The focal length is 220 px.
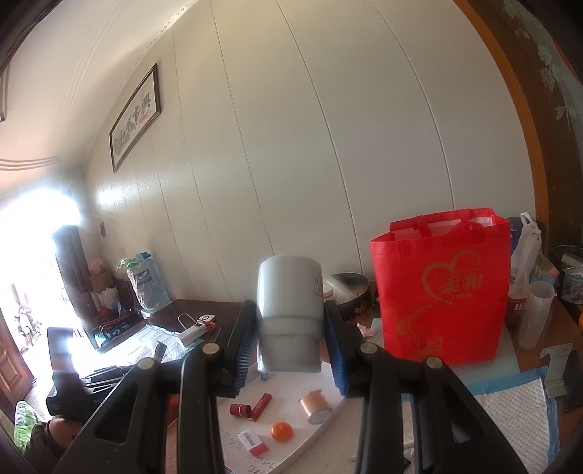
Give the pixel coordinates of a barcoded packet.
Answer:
[251, 442]

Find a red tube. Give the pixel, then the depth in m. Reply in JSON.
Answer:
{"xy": [261, 406], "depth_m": 0.391}

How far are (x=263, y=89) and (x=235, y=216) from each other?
24.55 inches

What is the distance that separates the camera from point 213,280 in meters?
1.314

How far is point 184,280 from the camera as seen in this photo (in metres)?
1.488

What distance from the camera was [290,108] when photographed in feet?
2.570

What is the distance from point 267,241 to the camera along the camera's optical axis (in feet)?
3.383

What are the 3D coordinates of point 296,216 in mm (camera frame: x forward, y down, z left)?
(925, -123, -26)

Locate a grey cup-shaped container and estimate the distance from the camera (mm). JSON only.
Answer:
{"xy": [289, 314], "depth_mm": 98}

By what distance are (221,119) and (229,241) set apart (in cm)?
63.3

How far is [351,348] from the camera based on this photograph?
3.09 inches

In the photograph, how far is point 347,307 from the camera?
64.6cm

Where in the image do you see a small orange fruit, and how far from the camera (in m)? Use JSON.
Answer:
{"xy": [281, 431], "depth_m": 0.302}

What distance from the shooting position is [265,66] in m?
0.761

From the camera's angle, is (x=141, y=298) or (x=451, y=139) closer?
(x=451, y=139)

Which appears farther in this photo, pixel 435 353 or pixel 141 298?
pixel 141 298

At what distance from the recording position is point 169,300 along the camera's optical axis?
1.636 metres

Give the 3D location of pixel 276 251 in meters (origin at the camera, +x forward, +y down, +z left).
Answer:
(1.024, 0.023, 0.061)

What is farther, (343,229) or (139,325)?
(139,325)

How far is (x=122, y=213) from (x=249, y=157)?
171.4 cm

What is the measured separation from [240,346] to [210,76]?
131.8 cm
